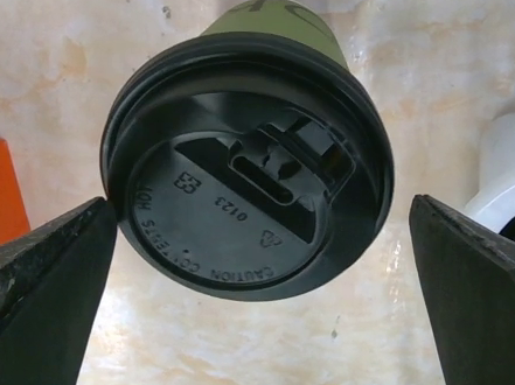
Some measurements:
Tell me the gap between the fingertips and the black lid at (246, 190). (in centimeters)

about 2.0cm

